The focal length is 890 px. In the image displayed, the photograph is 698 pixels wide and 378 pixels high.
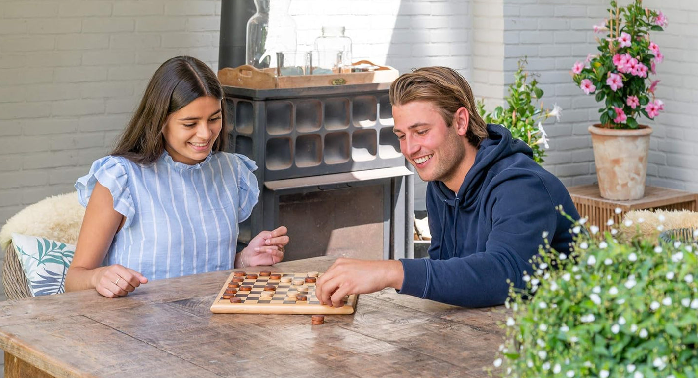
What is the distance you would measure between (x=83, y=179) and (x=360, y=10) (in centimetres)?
273

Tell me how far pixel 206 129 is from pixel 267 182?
1.18 metres

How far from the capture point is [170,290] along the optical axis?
2236 millimetres

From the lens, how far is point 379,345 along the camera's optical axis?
1.78 meters

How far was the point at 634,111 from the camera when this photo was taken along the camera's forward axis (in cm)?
492

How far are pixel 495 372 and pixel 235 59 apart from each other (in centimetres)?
263

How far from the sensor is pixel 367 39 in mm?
4985

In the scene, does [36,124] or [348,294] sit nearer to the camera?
[348,294]

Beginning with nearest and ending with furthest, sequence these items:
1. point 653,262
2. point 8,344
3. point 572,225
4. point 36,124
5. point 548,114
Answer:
point 653,262 < point 8,344 < point 572,225 < point 36,124 < point 548,114

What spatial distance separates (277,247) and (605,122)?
291 centimetres

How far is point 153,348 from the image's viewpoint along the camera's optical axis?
176 centimetres

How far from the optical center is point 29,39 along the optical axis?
3.86 m

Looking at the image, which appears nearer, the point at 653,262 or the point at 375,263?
the point at 653,262

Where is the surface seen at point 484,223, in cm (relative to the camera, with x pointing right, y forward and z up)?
(35, 226, -9)

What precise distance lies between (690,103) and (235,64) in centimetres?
284

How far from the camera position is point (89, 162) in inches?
161

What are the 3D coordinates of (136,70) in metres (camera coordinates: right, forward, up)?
(-1.00, 4.15, 0.55)

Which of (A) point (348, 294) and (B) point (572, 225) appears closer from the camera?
(A) point (348, 294)

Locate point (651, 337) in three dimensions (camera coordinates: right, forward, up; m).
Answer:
(0.36, 1.05, -0.18)

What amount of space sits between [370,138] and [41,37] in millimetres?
1528

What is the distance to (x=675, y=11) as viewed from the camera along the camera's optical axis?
530 centimetres

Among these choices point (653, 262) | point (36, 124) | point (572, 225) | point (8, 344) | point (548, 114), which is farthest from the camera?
point (548, 114)

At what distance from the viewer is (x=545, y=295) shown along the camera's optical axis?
1.14m
